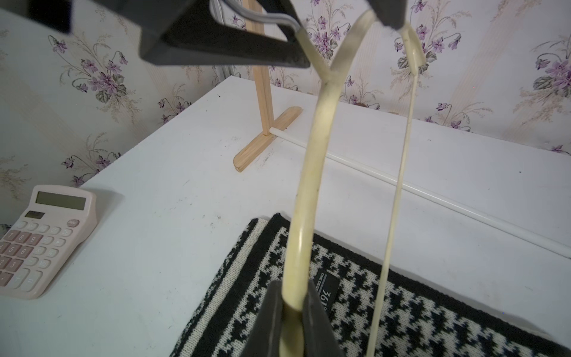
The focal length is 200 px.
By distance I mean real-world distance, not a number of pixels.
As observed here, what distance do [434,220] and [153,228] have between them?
17.57 inches

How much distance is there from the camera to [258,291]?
24.3 centimetres

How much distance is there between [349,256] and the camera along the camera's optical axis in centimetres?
25.9

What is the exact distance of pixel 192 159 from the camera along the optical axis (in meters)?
0.42

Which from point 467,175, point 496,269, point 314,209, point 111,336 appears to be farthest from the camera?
point 467,175

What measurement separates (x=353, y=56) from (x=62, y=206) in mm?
464

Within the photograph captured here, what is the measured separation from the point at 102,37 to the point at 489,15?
71.8 centimetres

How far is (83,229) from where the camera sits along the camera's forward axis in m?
0.31

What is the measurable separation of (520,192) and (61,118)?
829 millimetres

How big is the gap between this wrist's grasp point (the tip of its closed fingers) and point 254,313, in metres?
0.17

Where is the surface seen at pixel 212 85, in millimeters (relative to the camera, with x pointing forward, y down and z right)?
(670, -288, -249)

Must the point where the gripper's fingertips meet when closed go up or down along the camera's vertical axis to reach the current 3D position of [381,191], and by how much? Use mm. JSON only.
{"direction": "up", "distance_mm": 29}

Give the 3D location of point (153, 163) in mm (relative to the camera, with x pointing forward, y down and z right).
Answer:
(421, -28, -283)

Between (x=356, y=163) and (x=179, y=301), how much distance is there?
13.53 inches

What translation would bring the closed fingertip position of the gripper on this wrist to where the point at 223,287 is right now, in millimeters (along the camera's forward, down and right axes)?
(153, 76, -80)

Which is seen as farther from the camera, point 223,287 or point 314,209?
point 223,287

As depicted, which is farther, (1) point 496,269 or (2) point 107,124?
(2) point 107,124

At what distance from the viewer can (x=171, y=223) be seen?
0.33 meters

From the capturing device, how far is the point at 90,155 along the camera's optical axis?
1.432ft

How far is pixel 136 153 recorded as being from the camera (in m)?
0.44

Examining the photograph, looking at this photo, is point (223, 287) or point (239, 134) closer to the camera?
point (223, 287)

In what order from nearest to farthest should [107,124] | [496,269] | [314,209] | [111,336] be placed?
[314,209] < [111,336] < [496,269] < [107,124]

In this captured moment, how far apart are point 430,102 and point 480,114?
0.320 feet

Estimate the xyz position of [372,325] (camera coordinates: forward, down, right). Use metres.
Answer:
(0.069, 0.047, 0.029)

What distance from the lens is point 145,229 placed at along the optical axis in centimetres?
32.5

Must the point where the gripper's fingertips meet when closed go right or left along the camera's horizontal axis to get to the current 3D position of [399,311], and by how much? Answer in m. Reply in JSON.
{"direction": "right", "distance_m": 0.123}

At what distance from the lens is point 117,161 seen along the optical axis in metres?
0.43
